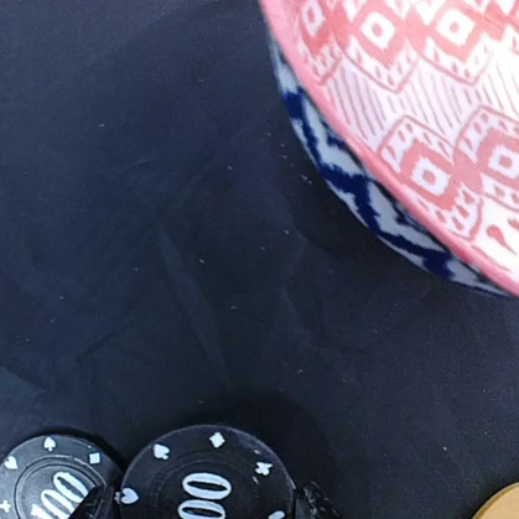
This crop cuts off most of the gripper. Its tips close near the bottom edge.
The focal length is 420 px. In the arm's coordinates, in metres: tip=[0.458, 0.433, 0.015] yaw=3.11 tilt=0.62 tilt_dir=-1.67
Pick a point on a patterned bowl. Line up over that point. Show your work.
Patterned bowl: at (440, 108)
Spot straight below the gripper: (205, 504)
Error right in the image: about 0.076 m
Error up in the image: about 0.108 m
Image right, in the arm's axes = (cos(yaw), sin(yaw)) = (cos(3.11), sin(3.11)) = (-1.000, 0.032)
Image up, in the arm's axes = (-sin(yaw), cos(yaw)) = (-0.032, -1.000)
Move = error right * image right + error up * image up = 0.076 * (-1.000, 0.032) + 0.108 * (-0.032, -1.000) = (-0.079, -0.106) m
Target = tip + move = (0.458, 0.433) + (-0.079, -0.106) = (0.379, 0.327) m
Length of the move = sqrt((-0.079)^2 + (-0.106)^2) = 0.132 m
Lined up before moving (within 0.02 m)? 0.132 >= 0.02, so no
